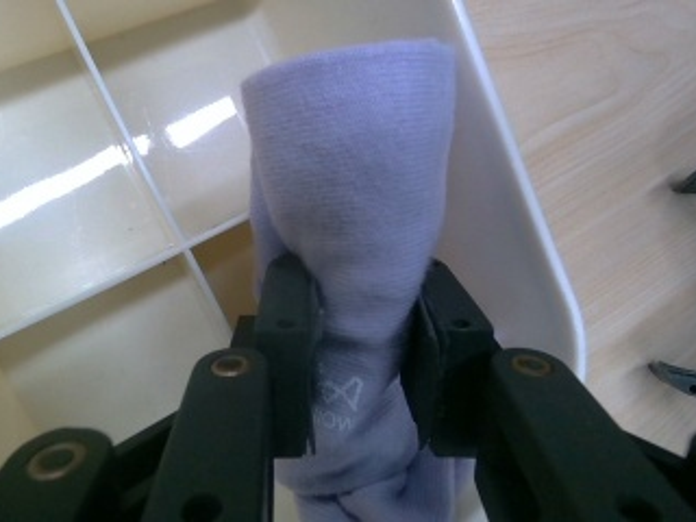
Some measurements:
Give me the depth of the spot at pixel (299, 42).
13.6 centimetres
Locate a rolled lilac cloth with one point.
(351, 185)
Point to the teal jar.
The camera can't see the teal jar from here.
